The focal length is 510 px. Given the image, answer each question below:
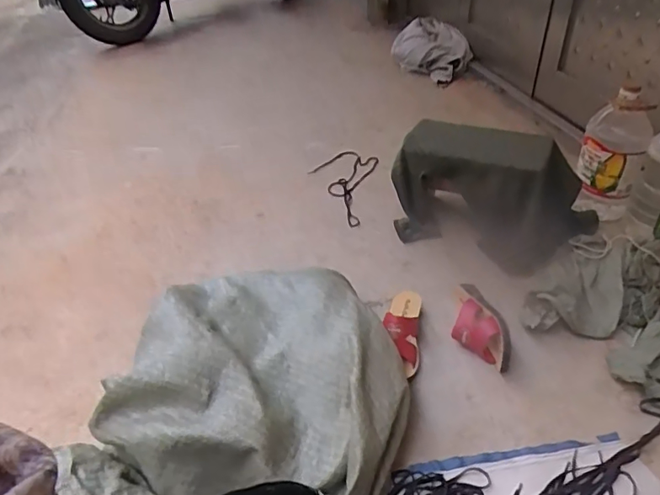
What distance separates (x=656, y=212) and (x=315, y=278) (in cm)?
84.5

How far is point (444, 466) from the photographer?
0.824m

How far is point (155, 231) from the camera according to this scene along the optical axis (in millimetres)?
1480

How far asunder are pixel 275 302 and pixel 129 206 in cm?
82.6

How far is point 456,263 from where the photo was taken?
116.4 centimetres

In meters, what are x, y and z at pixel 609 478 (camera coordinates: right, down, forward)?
(0.439, 0.363, 0.778)

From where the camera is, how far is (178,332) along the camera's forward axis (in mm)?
810

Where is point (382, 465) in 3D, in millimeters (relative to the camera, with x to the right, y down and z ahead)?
(79, 328, 760)

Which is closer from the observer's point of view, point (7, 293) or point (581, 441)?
point (581, 441)

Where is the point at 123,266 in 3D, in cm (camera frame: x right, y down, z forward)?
(-55.2, 5.1, 138.6)

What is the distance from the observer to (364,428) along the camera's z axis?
2.448 feet

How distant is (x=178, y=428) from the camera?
736 millimetres

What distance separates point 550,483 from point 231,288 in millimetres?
636

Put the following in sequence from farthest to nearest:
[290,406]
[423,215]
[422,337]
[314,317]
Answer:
[423,215] → [422,337] → [314,317] → [290,406]

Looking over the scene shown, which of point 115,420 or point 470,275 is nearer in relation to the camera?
point 115,420

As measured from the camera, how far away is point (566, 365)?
3.147ft

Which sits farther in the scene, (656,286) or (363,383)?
(656,286)

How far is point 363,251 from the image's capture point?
1336 millimetres

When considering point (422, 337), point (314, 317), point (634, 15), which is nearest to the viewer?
point (314, 317)

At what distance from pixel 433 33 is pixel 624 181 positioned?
56.70 inches

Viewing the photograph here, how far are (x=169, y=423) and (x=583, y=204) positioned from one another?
1133 millimetres

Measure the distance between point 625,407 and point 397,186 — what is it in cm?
67.2

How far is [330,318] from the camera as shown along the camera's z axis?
2.965 ft
